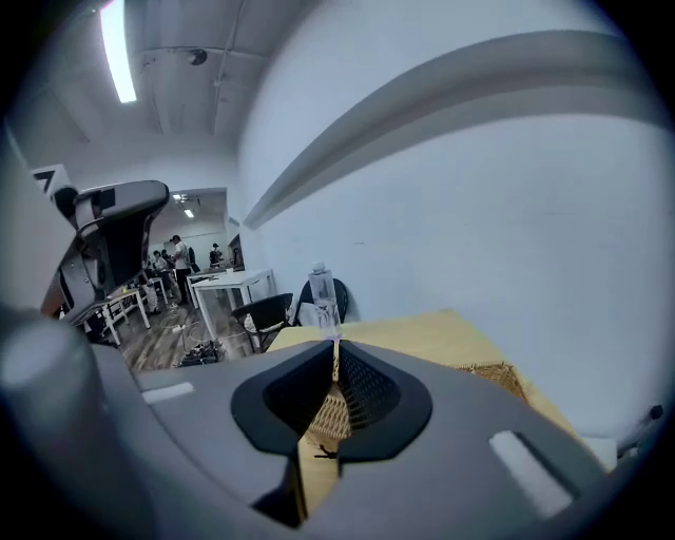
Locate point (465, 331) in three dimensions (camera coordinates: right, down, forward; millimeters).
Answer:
(343, 184, 350)

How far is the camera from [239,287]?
1321 millimetres

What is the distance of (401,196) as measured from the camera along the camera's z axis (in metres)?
0.55

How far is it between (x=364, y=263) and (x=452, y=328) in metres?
0.47

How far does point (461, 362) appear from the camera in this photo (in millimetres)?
264

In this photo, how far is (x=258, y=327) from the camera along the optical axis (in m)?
1.06

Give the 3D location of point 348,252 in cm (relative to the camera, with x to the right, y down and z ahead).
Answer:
(4.4, -6.2, 82.5)

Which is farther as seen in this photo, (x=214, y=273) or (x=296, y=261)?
(x=214, y=273)

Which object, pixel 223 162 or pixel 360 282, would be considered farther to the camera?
pixel 223 162

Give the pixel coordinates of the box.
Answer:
(505, 374)

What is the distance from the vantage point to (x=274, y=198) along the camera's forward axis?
138.7 cm

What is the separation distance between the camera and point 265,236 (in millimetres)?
1848

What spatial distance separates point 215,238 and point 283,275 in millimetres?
4905

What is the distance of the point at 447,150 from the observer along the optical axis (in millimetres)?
382

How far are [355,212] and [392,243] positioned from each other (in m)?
0.24

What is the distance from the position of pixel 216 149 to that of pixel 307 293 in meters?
2.86

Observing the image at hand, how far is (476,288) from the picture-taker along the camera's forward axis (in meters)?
0.41

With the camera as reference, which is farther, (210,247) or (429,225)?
(210,247)
